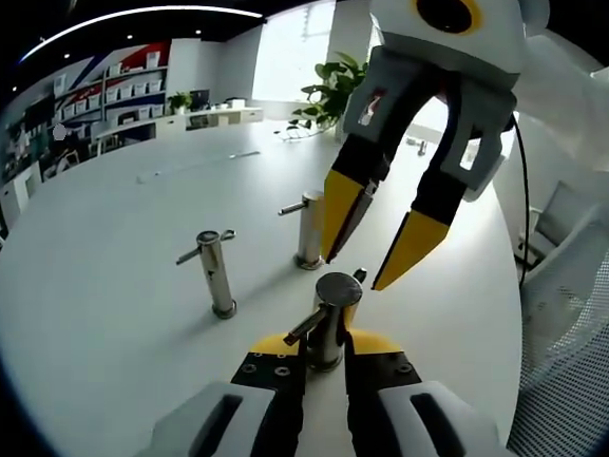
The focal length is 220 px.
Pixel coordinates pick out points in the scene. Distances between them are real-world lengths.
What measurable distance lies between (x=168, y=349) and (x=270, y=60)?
4339mm

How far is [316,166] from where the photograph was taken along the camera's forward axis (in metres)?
0.453

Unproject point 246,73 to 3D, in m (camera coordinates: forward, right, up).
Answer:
(3.558, -1.209, 3.074)

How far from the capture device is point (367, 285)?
178 millimetres

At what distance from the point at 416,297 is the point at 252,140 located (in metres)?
0.642

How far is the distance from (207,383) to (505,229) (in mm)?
516

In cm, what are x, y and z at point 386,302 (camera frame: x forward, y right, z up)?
(16.3, 6.5, -5.9)

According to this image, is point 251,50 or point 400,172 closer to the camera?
point 400,172

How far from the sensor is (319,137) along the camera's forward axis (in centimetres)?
79.5

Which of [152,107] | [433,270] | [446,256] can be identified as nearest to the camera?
[433,270]

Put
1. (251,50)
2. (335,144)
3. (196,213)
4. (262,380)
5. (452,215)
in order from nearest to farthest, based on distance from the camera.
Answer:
(262,380), (452,215), (196,213), (335,144), (251,50)

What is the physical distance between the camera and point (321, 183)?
371 mm

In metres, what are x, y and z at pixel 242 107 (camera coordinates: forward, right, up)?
(3.338, -1.099, 2.080)

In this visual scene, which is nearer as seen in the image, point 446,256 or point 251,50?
point 446,256

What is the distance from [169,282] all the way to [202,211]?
0.120 m

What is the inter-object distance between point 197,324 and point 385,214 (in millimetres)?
263

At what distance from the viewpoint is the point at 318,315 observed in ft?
0.291

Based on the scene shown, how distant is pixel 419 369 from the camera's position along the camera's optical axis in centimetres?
11.1

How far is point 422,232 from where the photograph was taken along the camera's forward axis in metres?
0.091

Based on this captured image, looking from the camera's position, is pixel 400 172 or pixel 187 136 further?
pixel 187 136

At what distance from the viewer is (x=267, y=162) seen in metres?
0.454

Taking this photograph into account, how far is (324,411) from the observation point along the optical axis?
0.298 feet

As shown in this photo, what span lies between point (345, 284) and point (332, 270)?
9.7cm
